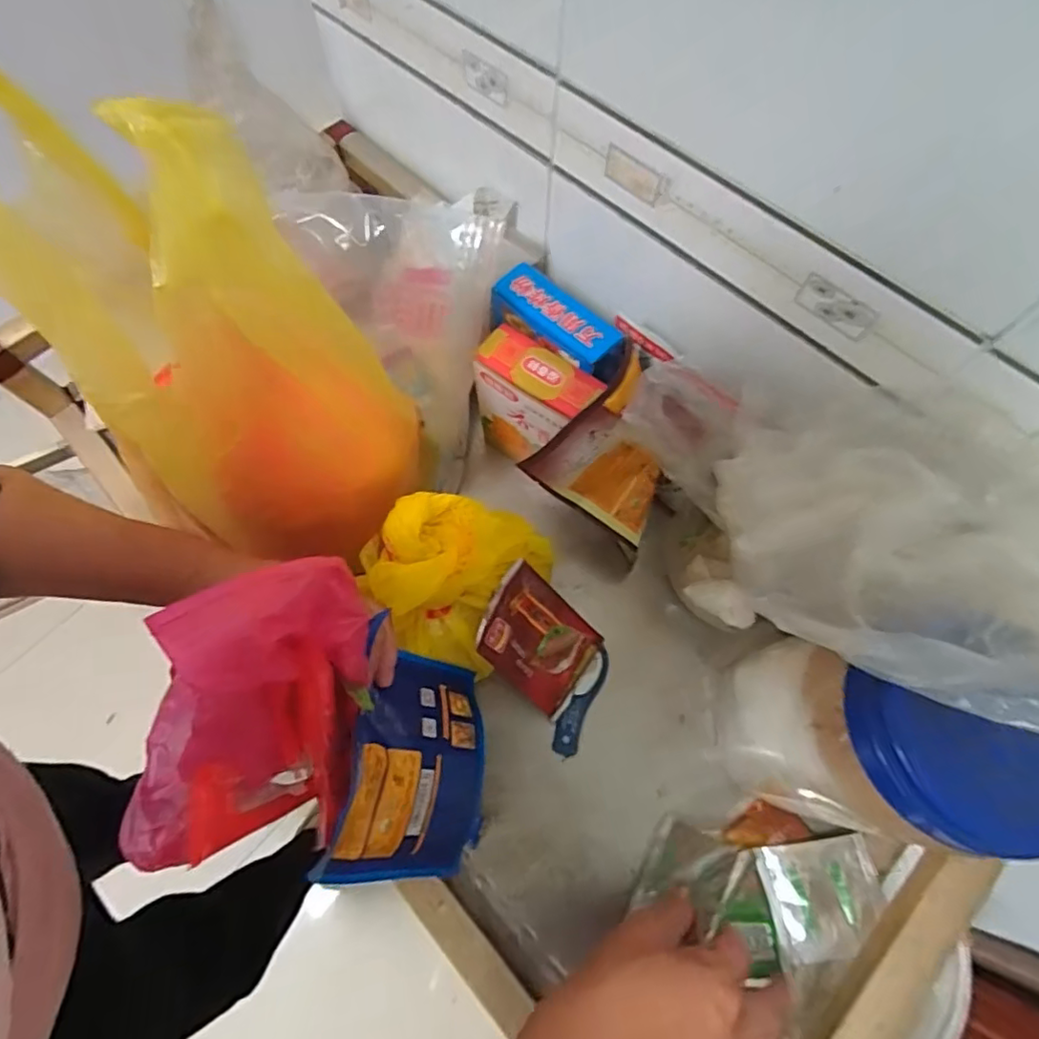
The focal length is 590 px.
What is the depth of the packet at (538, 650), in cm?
45.5
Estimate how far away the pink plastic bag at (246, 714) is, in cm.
30.3
